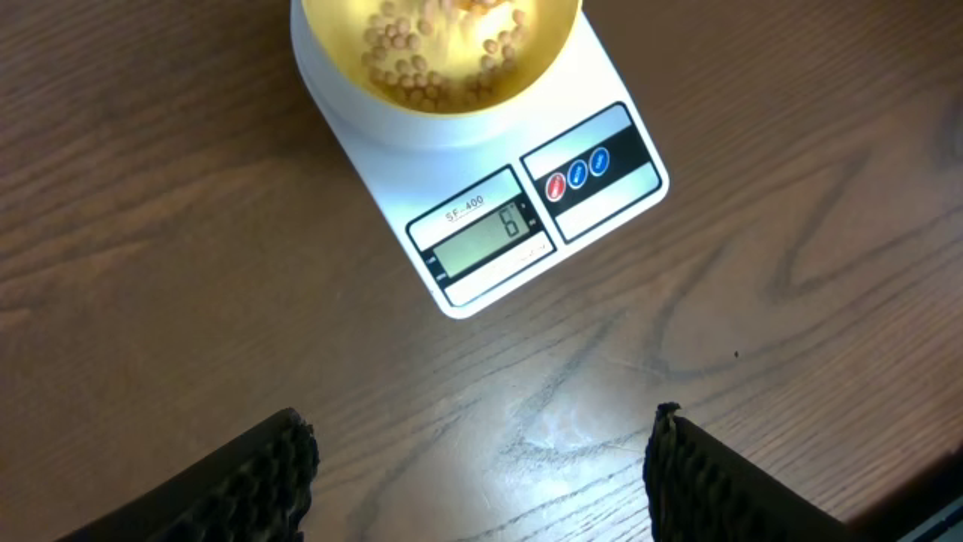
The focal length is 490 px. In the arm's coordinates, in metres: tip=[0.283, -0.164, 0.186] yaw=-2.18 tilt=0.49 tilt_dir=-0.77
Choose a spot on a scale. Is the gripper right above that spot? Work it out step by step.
Scale: at (500, 202)
Spot straight below the gripper: (454, 337)
Gap right in the picture ≈ 0.024 m
Gap up in the picture ≈ 0.076 m
Picture right, in the arm's axes = (cos(yaw), sin(yaw)) = (cos(-2.18), sin(-2.18)) = (-0.572, -0.820)
Picture up, in the arm's axes = (-sin(yaw), cos(yaw)) = (0.820, -0.572)
Move = gap right · picture right + gap up · picture up = 0.024 · (-0.572, -0.820) + 0.076 · (0.820, -0.572) = (0.049, -0.063) m
New position = tip + move = (0.283, -0.164) + (0.049, -0.063) = (0.332, -0.227) m
Length of the move = √(0.049² + (-0.063)²) = 0.080 m
Lined up (within 0.02 m)? 0.080 ≥ 0.02, so no
